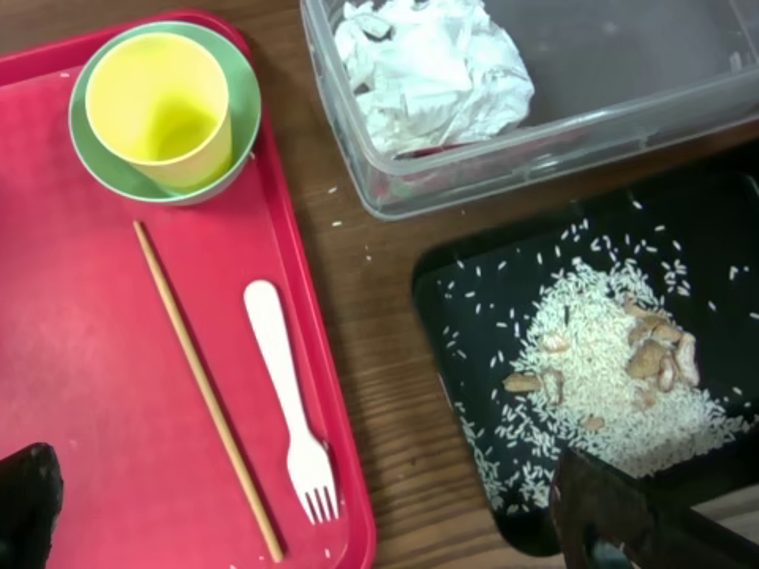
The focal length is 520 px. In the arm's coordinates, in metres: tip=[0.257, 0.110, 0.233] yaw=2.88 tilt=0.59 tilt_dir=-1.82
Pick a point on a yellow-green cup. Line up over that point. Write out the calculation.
Yellow-green cup: pixel (157, 94)
Going straight down, the gripper lands at: (310, 398)
Gap right in the image ≈ -0.092 m
Gap up in the image ≈ 0.182 m
Image right, in the arm's axes = (cos(yaw), sin(yaw)) = (cos(2.88), sin(2.88)) = (-0.966, 0.259)
Image up, in the arm's axes = (-sin(yaw), cos(yaw)) = (-0.259, -0.966)
Move = gap right × image right + gap up × image up = -0.092 × (-0.966, 0.259) + 0.182 × (-0.259, -0.966) = (0.042, -0.200) m
Target = tip + move = (0.257, 0.110) + (0.042, -0.200) = (0.299, -0.090) m
Distance to move = √(0.042² + (-0.200)²) = 0.204 m
Lined up before moving (within 0.02 m)? 0.204 ≥ 0.02, so no
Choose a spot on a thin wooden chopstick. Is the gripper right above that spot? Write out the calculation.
Thin wooden chopstick: pixel (139, 229)
Going straight down, the gripper lands at: (310, 398)
Gap right in the image ≈ -0.116 m
Gap up in the image ≈ 0.111 m
Image right, in the arm's axes = (cos(yaw), sin(yaw)) = (cos(2.88), sin(2.88)) = (-0.966, 0.259)
Image up, in the arm's axes = (-sin(yaw), cos(yaw)) = (-0.259, -0.966)
Move = gap right × image right + gap up × image up = -0.116 × (-0.966, 0.259) + 0.111 × (-0.259, -0.966) = (0.083, -0.137) m
Target = tip + move = (0.257, 0.110) + (0.083, -0.137) = (0.340, -0.027) m
Distance to move = √(0.083² + (-0.137)²) = 0.160 m
Lined up (within 0.02 m)? 0.160 ≥ 0.02, so no
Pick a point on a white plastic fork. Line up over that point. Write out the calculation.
White plastic fork: pixel (312, 474)
Going straight down, the gripper lands at: (310, 398)
Gap right in the image ≈ 0.001 m
Gap up in the image ≈ -0.047 m
Image right, in the arm's axes = (cos(yaw), sin(yaw)) = (cos(2.88), sin(2.88)) = (-0.966, 0.259)
Image up, in the arm's axes = (-sin(yaw), cos(yaw)) = (-0.259, -0.966)
Move = gap right × image right + gap up × image up = 0.001 × (-0.966, 0.259) + (-0.047) × (-0.259, -0.966) = (0.011, 0.046) m
Target = tip + move = (0.257, 0.110) + (0.011, 0.046) = (0.268, 0.156) m
Distance to move = √(0.011² + 0.046²) = 0.047 m
Lined up before moving (within 0.02 m)? 0.047 ≥ 0.02, so no
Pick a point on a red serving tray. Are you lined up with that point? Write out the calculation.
Red serving tray: pixel (19, 353)
Going straight down, the gripper lands at: (310, 398)
Gap right in the image ≈ -0.196 m
Gap up in the image ≈ 0.027 m
Image right, in the arm's axes = (cos(yaw), sin(yaw)) = (cos(2.88), sin(2.88)) = (-0.966, 0.259)
Image up, in the arm's axes = (-sin(yaw), cos(yaw)) = (-0.259, -0.966)
Move = gap right × image right + gap up × image up = -0.196 × (-0.966, 0.259) + 0.027 × (-0.259, -0.966) = (0.182, -0.077) m
Target = tip + move = (0.257, 0.110) + (0.182, -0.077) = (0.439, 0.033) m
Distance to move = √(0.182² + (-0.077)²) = 0.198 m
Lined up (within 0.02 m)? 0.198 ≥ 0.02, so no
